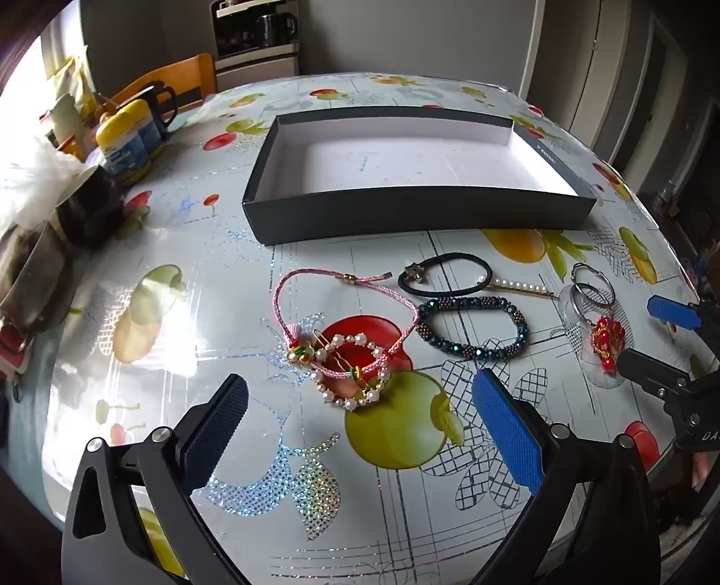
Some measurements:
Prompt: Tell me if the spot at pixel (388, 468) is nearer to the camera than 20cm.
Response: Yes

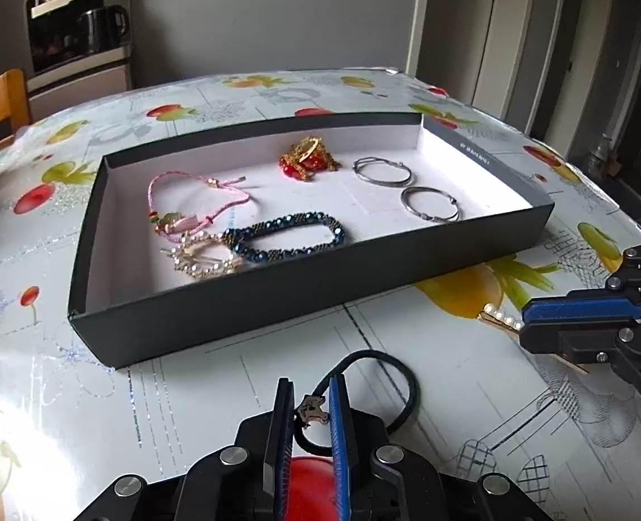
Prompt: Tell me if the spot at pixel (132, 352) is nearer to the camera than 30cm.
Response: Yes

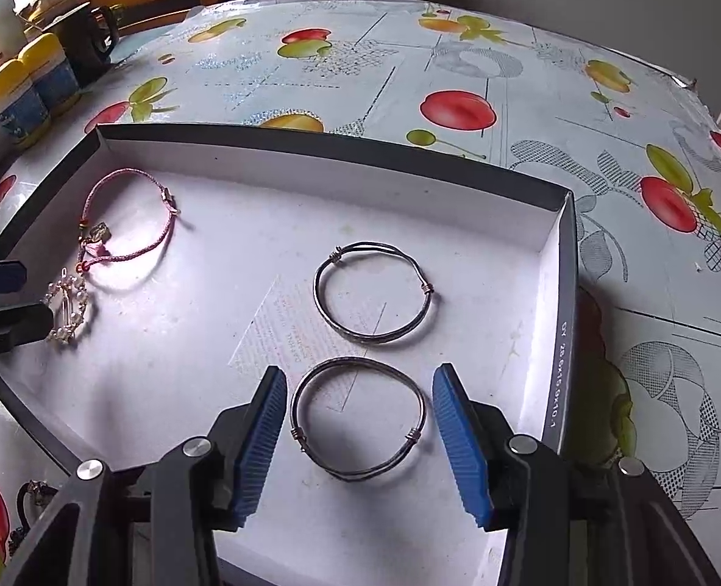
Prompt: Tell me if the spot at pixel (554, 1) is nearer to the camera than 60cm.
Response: No

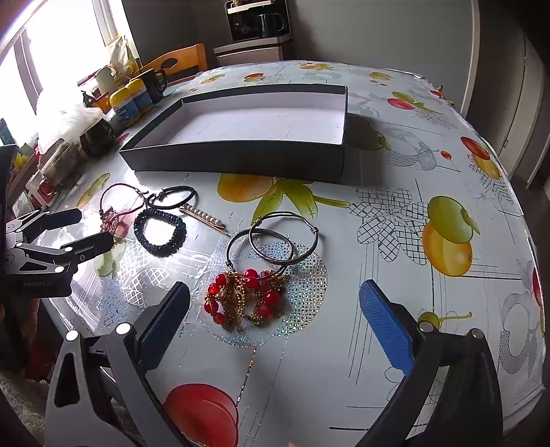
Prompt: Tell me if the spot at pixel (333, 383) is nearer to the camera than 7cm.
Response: No

